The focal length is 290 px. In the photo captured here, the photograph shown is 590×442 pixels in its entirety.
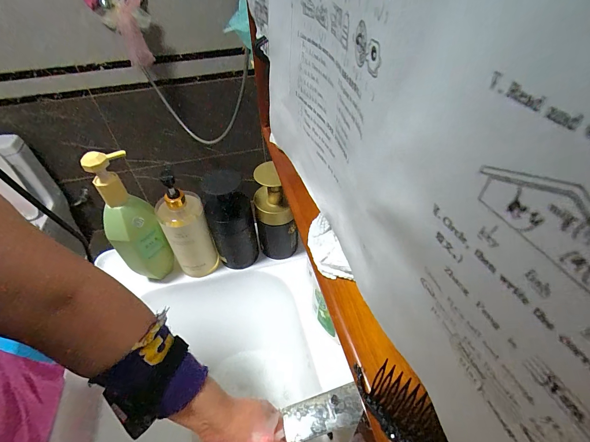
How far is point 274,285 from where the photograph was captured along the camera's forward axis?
1.973 feet

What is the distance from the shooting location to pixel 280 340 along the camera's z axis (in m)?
0.60

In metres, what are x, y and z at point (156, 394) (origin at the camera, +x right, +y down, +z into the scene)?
(-0.154, 0.193, 0.320)

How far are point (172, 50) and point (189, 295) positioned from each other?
1251 mm

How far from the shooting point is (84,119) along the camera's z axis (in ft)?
4.39

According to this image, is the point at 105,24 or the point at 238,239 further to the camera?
the point at 105,24

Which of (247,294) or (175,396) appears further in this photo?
(247,294)

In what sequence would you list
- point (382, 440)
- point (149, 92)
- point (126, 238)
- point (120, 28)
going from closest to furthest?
1. point (382, 440)
2. point (126, 238)
3. point (120, 28)
4. point (149, 92)

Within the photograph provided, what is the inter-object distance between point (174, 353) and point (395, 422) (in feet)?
0.86

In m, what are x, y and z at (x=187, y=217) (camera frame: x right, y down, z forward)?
(-0.187, -0.007, 0.502)

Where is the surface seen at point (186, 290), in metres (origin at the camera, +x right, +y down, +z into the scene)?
(-0.220, 0.141, 0.584)

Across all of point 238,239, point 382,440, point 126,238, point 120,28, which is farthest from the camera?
point 120,28

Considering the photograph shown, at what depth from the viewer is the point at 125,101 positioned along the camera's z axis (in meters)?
1.35

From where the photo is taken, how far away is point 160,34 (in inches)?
50.45

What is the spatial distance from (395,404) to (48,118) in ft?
5.51

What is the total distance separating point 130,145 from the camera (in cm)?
151.3

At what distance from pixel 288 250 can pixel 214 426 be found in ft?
1.07

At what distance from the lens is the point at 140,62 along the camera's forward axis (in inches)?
47.79

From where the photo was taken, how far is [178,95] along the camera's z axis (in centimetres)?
130.2

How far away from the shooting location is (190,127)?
4.544 ft

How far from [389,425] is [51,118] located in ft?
5.53

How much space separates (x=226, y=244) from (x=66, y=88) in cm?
131.7

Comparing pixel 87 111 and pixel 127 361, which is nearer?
pixel 127 361
